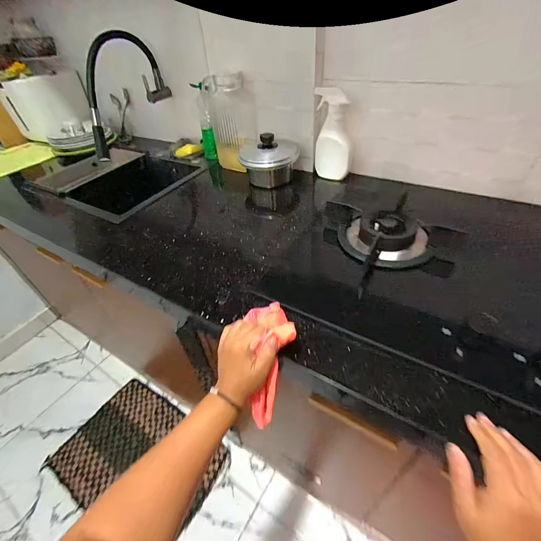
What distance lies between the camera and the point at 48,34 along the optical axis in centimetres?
107.7

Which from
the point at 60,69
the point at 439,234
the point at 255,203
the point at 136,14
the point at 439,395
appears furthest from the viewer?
the point at 60,69

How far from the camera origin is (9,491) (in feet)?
3.579

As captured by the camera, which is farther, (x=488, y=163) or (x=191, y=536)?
(x=191, y=536)

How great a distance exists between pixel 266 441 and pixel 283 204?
89.9cm

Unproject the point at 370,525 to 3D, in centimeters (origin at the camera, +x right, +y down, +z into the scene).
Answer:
(32.8, 83.3, 96.0)

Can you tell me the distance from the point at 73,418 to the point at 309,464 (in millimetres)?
1035

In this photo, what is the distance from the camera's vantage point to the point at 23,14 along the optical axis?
1.014 m

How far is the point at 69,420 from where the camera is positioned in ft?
4.236

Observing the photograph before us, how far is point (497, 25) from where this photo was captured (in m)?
0.600

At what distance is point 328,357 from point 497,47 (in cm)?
73.5

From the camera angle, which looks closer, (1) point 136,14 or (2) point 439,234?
(2) point 439,234

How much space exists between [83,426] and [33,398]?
1.018 ft

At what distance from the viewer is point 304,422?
3.673ft

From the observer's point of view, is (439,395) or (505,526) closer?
(505,526)

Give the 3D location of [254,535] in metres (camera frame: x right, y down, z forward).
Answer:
(-0.054, 0.863, 0.957)

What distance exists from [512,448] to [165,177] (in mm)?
1154

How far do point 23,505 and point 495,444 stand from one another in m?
1.494

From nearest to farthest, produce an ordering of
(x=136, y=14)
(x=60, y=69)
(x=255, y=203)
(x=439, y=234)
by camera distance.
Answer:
1. (x=439, y=234)
2. (x=255, y=203)
3. (x=136, y=14)
4. (x=60, y=69)

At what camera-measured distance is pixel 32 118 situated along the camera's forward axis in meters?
1.157

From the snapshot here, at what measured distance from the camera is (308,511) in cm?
98.8

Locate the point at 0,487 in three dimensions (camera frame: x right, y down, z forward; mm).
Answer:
(-1014, 815, 1102)

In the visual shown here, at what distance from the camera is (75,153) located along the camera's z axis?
1.107m
